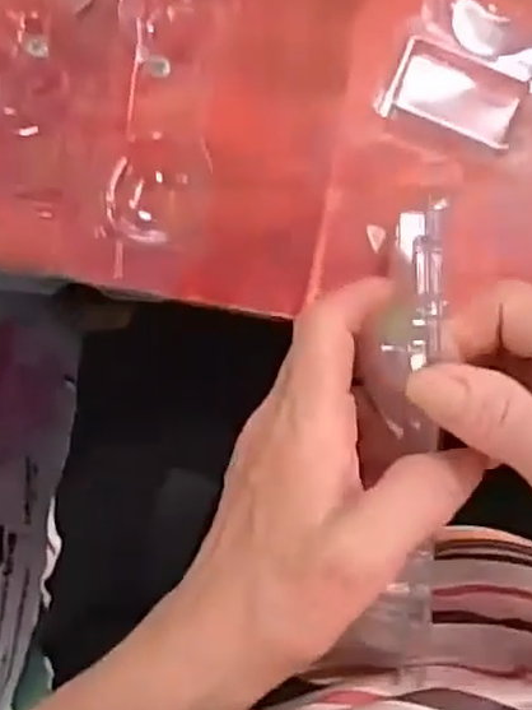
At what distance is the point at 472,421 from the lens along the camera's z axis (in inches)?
9.47

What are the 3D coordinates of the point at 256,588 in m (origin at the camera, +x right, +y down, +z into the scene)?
(-0.002, 0.071, 0.255)

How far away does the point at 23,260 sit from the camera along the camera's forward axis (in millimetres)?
401

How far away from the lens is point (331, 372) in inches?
10.43

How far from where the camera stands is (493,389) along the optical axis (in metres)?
0.240

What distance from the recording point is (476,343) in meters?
0.256

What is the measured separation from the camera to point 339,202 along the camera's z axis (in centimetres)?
39.8

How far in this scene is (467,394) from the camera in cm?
24.0

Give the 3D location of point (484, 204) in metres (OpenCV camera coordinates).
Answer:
(0.106, -0.072, 0.399)

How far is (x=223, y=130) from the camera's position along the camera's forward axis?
1.338ft

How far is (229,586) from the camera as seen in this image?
26.0cm

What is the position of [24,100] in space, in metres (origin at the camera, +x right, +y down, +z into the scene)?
(-0.110, -0.118, 0.414)

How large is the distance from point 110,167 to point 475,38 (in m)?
0.182
